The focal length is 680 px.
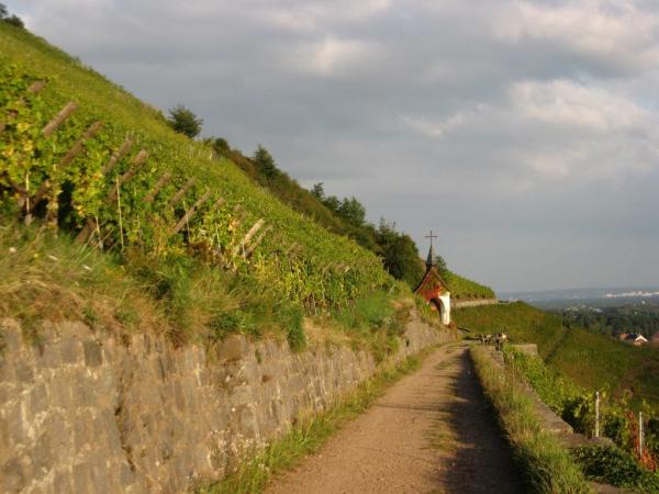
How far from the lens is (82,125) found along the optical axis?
929 centimetres

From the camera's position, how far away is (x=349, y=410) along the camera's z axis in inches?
492

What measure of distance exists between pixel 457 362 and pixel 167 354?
62.6 feet

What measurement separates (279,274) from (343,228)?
135ft

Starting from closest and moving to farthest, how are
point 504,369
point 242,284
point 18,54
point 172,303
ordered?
point 172,303 → point 242,284 → point 504,369 → point 18,54

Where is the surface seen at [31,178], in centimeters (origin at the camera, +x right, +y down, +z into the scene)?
(-326, -75, 746)

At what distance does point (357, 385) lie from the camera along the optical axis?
15078 millimetres

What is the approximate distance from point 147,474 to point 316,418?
17.1ft

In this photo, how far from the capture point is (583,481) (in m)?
6.75

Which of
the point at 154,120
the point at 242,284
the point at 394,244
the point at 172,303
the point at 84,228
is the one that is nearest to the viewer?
the point at 172,303

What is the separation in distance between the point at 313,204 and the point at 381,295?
107 ft

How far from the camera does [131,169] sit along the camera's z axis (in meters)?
9.15

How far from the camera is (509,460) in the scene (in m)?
8.60

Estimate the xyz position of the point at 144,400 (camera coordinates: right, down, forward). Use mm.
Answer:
(-1623, 1344, 5996)

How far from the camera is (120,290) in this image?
624cm

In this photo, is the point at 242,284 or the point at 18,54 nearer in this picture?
the point at 242,284

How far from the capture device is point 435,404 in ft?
44.7

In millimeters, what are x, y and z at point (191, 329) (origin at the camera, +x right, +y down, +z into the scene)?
(-1427, 858, 7078)

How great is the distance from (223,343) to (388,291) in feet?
73.1

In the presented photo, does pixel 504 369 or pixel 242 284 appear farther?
pixel 504 369

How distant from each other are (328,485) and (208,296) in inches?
101

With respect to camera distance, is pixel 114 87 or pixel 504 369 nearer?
pixel 504 369

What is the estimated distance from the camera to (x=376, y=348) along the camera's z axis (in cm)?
1828
